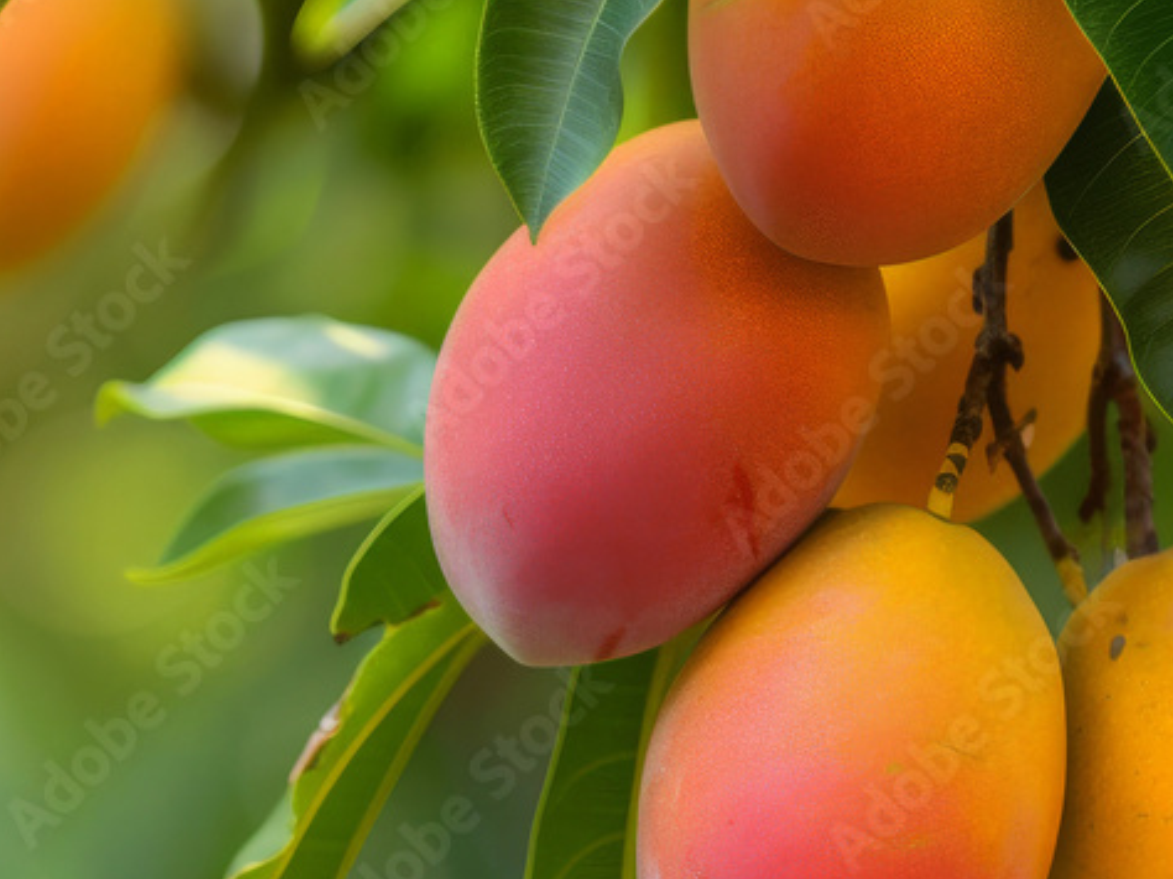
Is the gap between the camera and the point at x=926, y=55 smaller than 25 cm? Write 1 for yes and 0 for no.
0
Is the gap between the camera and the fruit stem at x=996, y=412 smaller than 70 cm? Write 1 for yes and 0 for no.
1
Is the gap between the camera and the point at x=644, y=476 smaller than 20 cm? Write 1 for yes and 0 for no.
0
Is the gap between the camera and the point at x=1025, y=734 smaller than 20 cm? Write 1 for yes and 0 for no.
0
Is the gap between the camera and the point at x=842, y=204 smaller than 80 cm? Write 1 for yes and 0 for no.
1
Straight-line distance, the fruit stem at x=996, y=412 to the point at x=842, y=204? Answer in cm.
6.3
